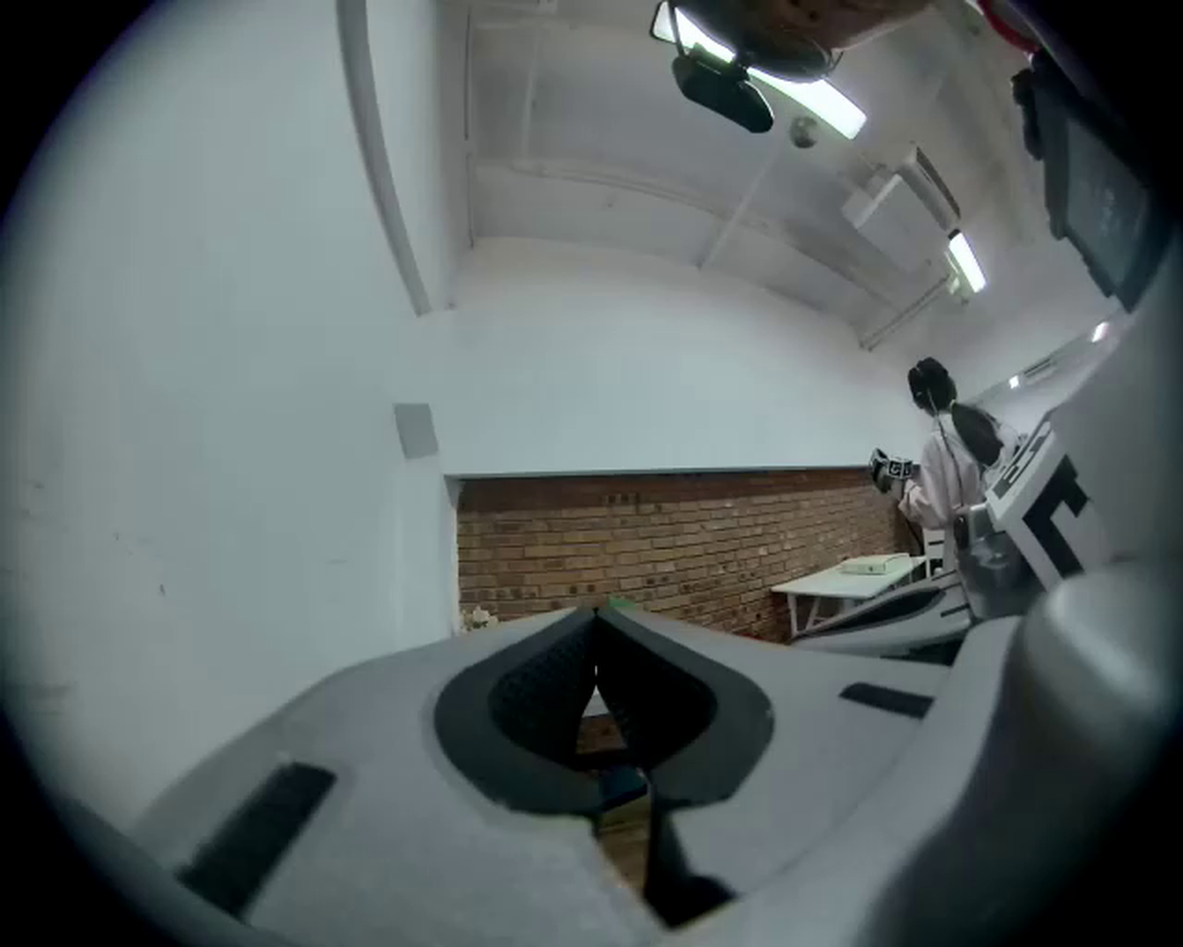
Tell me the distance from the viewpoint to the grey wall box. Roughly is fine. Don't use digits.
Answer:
Ninety-seven centimetres.
